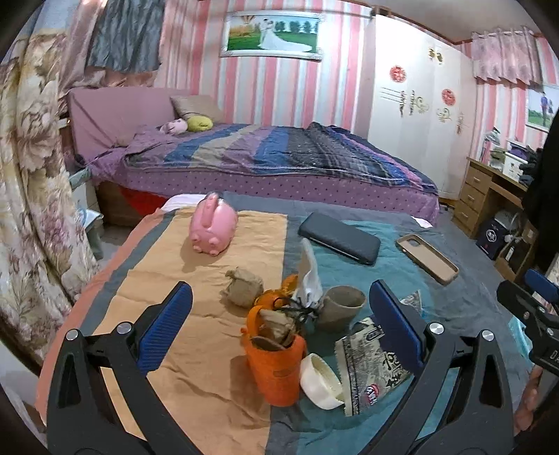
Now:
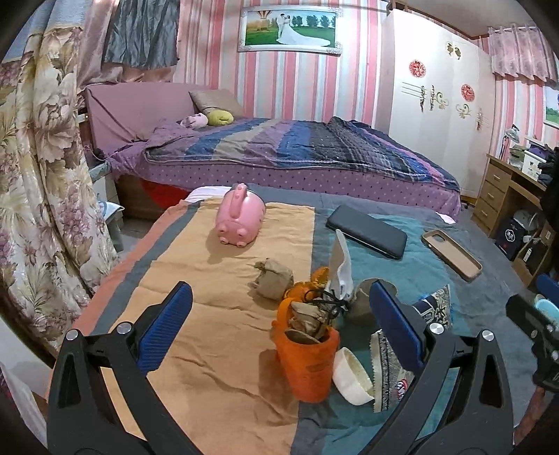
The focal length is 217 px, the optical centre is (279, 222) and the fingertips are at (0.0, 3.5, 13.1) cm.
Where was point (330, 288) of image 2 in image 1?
[297, 296]
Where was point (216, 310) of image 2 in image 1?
[190, 318]
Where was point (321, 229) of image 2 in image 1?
[293, 237]
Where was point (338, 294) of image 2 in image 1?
[304, 302]
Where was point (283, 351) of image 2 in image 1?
[251, 358]
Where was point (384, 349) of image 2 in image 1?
[350, 355]
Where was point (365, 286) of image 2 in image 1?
[334, 293]
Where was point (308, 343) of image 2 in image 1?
[274, 349]
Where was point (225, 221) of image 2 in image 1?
[197, 231]
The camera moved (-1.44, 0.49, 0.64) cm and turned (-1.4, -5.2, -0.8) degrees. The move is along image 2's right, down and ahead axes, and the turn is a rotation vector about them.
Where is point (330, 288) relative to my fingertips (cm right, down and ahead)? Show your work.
Same point in image 1: (297, 296)
Lens distortion: too large to triangulate
Estimated depth ≈ 20.8 cm
Right of the camera ≈ 5.2 cm
Down from the camera ≈ 6.6 cm
Offset = (right, down, depth) − fingertips = (5.2, 6.6, 20.8) − (0.0, 3.5, 13.1) = (5.2, 3.1, 7.7) cm
Would the fingertips close on that exact spot? no
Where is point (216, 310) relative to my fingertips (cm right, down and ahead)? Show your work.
Same point in image 1: (190, 318)
Lens distortion: too large to triangulate
Estimated depth ≈ 23.0 cm
Right of the camera ≈ -7.4 cm
Down from the camera ≈ 10.3 cm
Offset = (right, down, depth) − fingertips = (-7.4, 10.3, 23.0) − (0.0, 3.5, 13.1) = (-7.4, 6.8, 9.9) cm
Would the fingertips close on that exact spot? no
